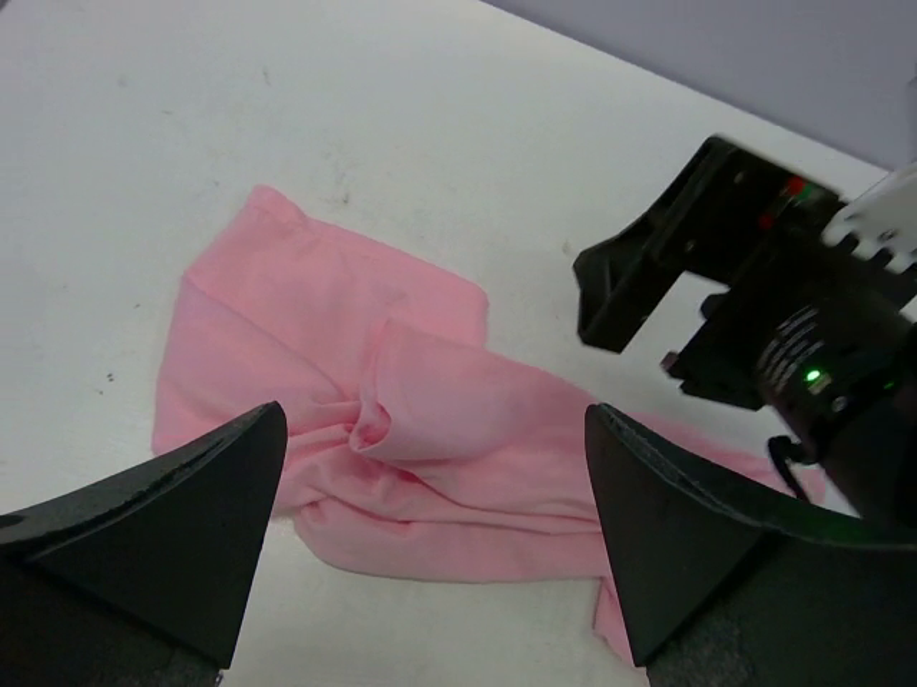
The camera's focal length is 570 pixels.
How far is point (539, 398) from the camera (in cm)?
43.0
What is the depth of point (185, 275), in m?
0.390
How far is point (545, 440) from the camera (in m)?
0.419
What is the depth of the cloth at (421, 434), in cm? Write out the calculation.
True size ≈ 21.8 cm
Edge pixels: (357, 571), (485, 298)
Apparent size = √((485 − 357)² + (571 − 298)²) = 302 px
Distance = focal length × true size ÷ apparent size = 570 × 21.8 ÷ 302 = 41.1 cm
